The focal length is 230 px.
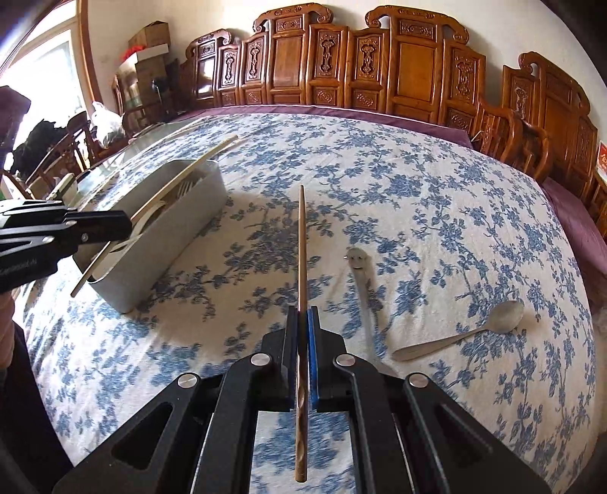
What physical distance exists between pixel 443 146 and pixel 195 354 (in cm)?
56.3

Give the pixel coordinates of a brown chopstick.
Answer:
(301,266)

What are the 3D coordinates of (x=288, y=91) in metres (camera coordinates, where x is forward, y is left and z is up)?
(1.094, 0.080, 0.943)

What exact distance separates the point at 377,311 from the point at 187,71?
2099mm

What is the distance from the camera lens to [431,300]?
0.588 feet

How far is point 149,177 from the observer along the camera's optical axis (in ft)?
0.883

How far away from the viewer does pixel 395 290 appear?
0.189m

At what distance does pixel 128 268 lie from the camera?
17.2cm

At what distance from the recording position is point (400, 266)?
0.206 metres

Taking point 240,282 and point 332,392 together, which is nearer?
point 332,392

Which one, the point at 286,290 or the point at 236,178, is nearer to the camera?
the point at 286,290

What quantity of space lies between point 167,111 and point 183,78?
0.354 meters

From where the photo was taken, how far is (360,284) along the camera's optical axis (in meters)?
0.196

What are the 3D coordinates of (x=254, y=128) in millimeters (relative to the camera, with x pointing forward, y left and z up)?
(500, 116, 311)

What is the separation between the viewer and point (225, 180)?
333mm

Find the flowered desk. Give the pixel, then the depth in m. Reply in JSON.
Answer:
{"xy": [436, 197], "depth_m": 0.275}

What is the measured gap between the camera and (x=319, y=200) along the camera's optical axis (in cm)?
27.9

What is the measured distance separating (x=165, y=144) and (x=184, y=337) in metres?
0.614

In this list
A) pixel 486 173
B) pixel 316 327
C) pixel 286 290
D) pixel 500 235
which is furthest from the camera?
pixel 486 173
